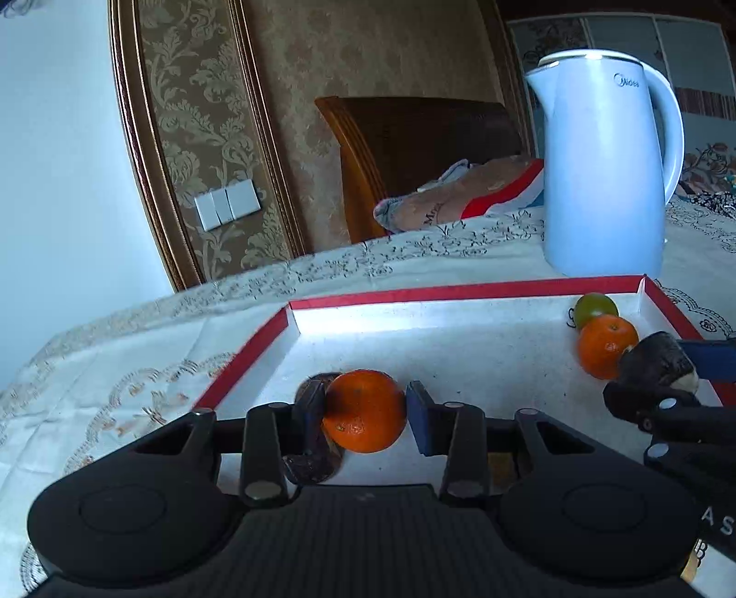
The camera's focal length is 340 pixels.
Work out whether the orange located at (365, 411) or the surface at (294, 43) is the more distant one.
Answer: the surface at (294, 43)
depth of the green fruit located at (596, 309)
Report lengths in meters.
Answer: 0.198 meters
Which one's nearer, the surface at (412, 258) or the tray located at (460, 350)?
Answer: the tray located at (460, 350)
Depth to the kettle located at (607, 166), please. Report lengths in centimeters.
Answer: 24.2 centimeters
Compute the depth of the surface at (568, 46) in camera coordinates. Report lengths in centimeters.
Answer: 212.9 centimeters
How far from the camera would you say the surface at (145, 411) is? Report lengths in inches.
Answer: 10.0 inches
